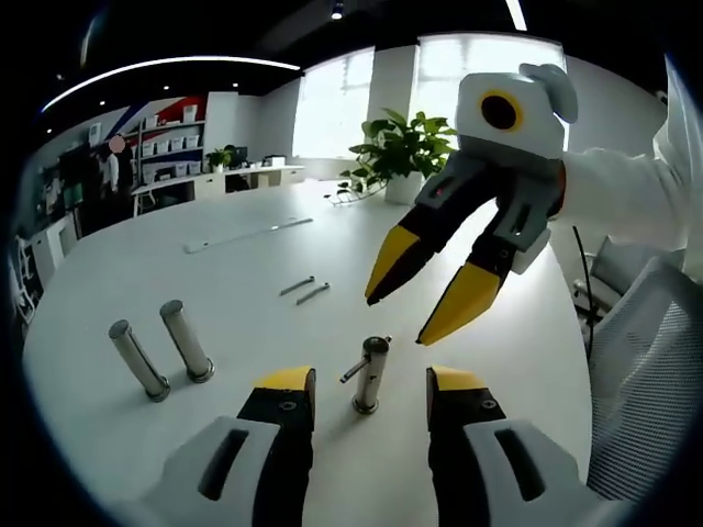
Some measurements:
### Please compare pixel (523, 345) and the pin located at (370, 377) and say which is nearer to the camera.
The pin located at (370, 377), by the look of it.

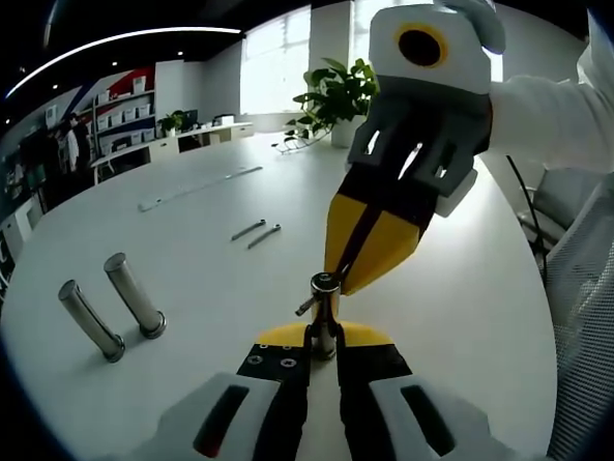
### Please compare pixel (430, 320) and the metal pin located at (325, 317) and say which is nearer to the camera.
The metal pin located at (325, 317), by the look of it.

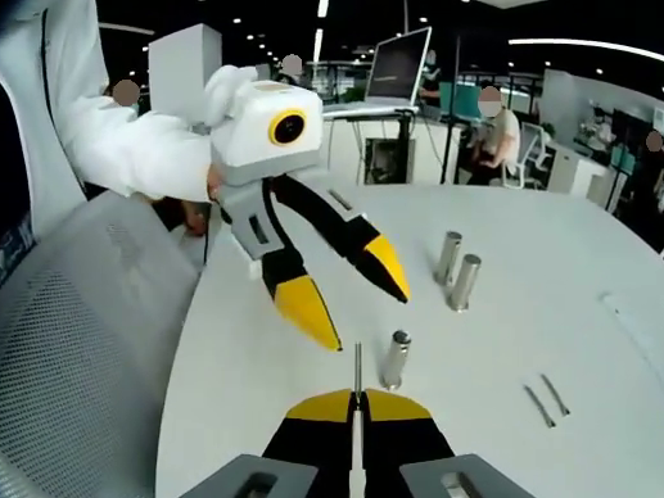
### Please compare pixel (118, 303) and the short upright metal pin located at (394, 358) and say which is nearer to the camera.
The short upright metal pin located at (394, 358), by the look of it.

